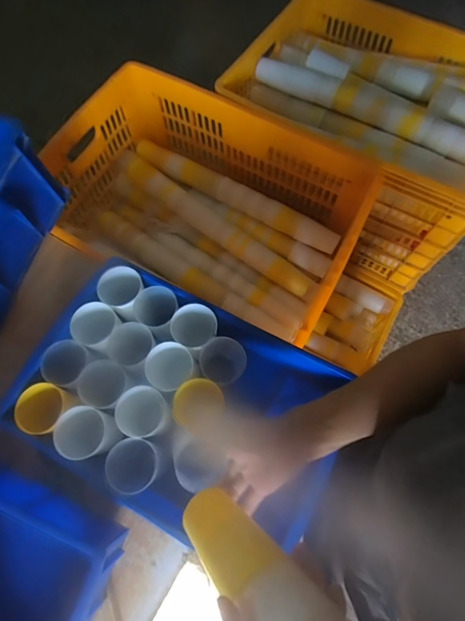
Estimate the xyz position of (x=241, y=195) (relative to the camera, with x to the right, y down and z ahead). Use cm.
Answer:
(2.3, -28.8, 90.5)

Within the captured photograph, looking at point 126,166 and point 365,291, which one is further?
point 365,291

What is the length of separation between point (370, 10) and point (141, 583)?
1.265m

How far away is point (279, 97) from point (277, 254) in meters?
0.389

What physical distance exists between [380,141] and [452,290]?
0.846m

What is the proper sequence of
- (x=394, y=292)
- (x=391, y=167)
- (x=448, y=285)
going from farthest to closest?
(x=448, y=285) > (x=394, y=292) > (x=391, y=167)

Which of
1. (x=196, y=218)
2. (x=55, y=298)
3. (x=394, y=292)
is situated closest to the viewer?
(x=55, y=298)

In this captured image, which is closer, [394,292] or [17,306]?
[17,306]

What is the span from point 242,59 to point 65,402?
0.858m

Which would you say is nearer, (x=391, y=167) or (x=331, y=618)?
(x=331, y=618)

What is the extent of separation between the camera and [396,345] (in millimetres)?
1364

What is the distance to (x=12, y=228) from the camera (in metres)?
0.568

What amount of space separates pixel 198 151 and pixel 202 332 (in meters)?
0.643

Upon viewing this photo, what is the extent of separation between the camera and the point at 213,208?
3.024 ft

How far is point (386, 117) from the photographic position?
32.14 inches

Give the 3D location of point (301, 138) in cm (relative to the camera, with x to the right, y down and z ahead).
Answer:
(14.4, -35.7, 74.9)

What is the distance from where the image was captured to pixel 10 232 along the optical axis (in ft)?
1.862

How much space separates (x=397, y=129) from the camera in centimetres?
81.6

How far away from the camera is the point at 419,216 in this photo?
78.4 cm

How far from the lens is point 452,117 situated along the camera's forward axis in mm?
807

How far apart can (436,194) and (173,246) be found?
1.952 feet

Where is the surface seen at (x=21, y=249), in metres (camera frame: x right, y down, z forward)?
(-0.351, -0.101, 0.596)

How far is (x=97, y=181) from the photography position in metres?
0.893
